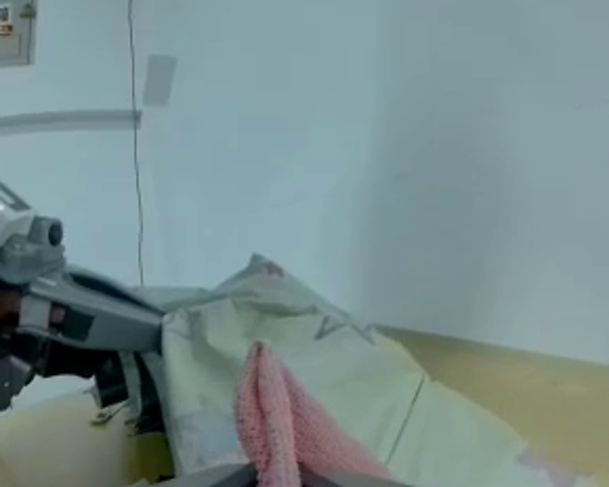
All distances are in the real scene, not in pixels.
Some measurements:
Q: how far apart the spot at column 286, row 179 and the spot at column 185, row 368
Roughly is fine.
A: ~591 mm
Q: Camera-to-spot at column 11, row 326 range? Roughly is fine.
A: ~154 mm
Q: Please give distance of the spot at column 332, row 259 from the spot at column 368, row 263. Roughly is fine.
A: ~86 mm
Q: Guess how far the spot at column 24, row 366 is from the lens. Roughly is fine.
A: ~160 mm
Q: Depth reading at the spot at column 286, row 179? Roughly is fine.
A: ~715 mm
